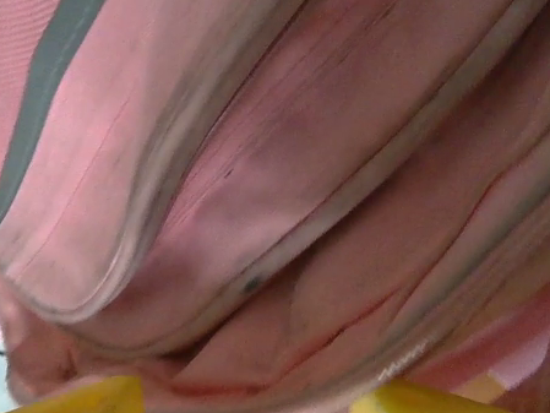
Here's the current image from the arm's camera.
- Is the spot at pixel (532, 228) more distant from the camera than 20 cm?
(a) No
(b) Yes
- (a)
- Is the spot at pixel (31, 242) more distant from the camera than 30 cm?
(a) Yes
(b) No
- (b)
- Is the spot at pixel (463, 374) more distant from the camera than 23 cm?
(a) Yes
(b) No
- (b)
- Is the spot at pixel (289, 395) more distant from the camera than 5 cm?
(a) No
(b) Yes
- (b)
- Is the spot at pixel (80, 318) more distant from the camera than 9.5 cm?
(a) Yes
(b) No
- (a)
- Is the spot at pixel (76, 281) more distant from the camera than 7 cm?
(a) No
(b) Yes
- (b)
